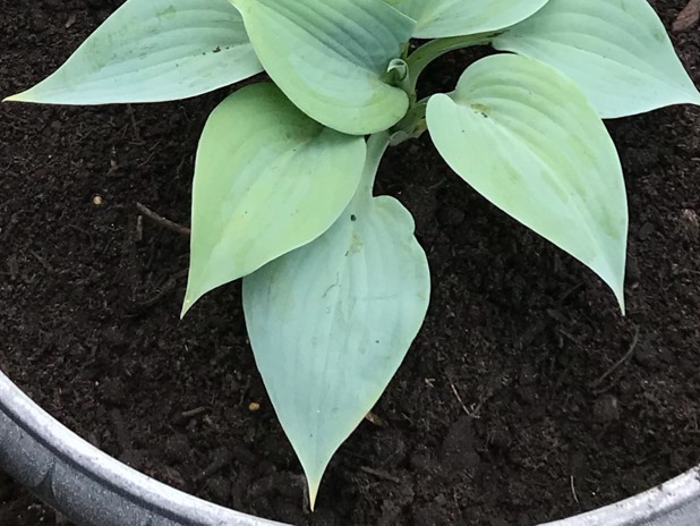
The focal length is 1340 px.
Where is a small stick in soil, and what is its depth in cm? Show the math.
Position in the image: (619, 361)
Opposite edges: (594, 388), (638, 327)
Size in pixels = sqrt((638 - 594)**2 + (388 - 327)**2) = 75 px
Actual size ~ 3.9 cm
Depth = focal length * actual size / size in pixels = 1340 * 3.9 / 75 = 69.7 cm
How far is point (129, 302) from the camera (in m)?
0.712
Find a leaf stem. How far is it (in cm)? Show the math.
Position in the image: (441, 50)
Opposite edges: (409, 67), (498, 31)
Size in pixels = sqrt((498 - 409)**2 + (67 - 31)**2) = 96 px
Actual size ~ 5.2 cm
Depth = focal length * actual size / size in pixels = 1340 * 5.2 / 96 = 72.6 cm
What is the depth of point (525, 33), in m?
0.712
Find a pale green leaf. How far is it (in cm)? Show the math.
Position in the image: (336, 324)
Opposite edges: (312, 506), (382, 197)
Size in pixels = sqrt((382 - 312)**2 + (506 - 197)**2) = 317 px
Actual size ~ 15.0 cm
Depth = focal length * actual size / size in pixels = 1340 * 15.0 / 317 = 63.4 cm
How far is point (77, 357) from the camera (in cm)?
70.0
